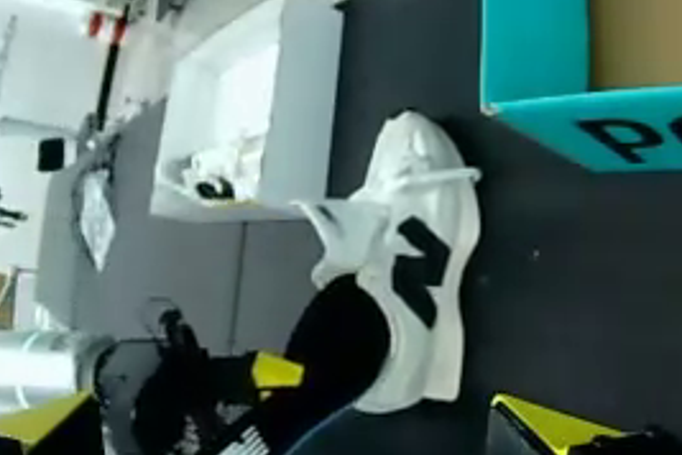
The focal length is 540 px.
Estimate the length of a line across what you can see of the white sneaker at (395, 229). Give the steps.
Real size ≈ 25.6 cm
Opposite edges: (379, 133), (425, 397)
Apparent size = √((425 − 379)² + (397 − 133)²) = 268 px
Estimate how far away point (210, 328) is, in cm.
91.0
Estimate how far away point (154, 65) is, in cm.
409.6
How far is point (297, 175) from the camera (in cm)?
66.9
